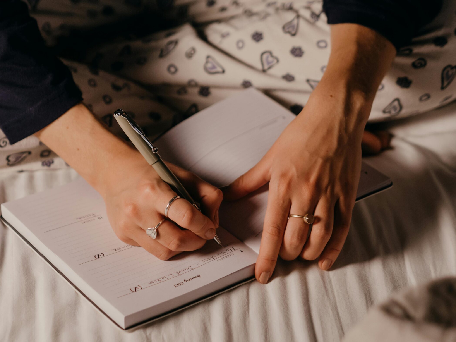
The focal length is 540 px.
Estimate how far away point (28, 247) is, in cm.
45.0
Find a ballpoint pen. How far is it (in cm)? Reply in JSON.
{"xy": [152, 157], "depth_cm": 40.8}
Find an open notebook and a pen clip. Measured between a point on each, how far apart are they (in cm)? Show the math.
Open notebook: pixel (138, 270), depth: about 40.7 cm
Pen clip: pixel (135, 128), depth: about 39.7 cm
Offset across the image: about 10.7 cm
Depth offset = 40.7 - 39.7 = 1.0 cm
Distance = sqrt(offset across the image^2 + depth offset^2) = sqrt(10.7^2 + 1.0^2) = 10.7 cm
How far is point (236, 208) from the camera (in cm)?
45.8
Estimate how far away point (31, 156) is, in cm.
55.4
